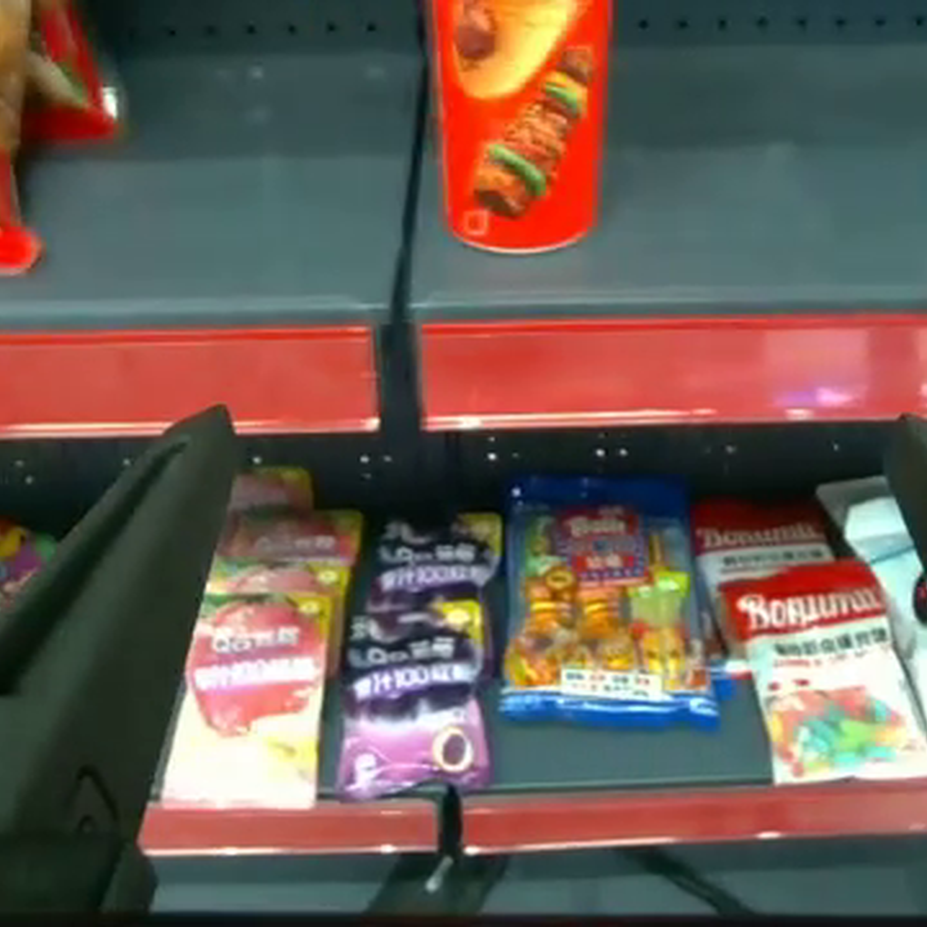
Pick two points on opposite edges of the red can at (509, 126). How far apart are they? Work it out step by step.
Real size ~ 6.2 cm
Endpoints: (439, 126), (601, 126)
Size in pixels = 601 - 439 = 162 px
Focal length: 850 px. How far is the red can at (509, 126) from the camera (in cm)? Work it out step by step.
Depth = focal length * real size / size in pixels = 850 * 6.2 / 162 = 32.5 cm
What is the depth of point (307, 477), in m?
0.763
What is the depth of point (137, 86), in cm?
48.1
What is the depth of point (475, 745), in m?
0.609
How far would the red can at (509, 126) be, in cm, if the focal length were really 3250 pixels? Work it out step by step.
Depth = focal length * real size / size in pixels = 3250 * 6.2 / 162 = 124.4 cm
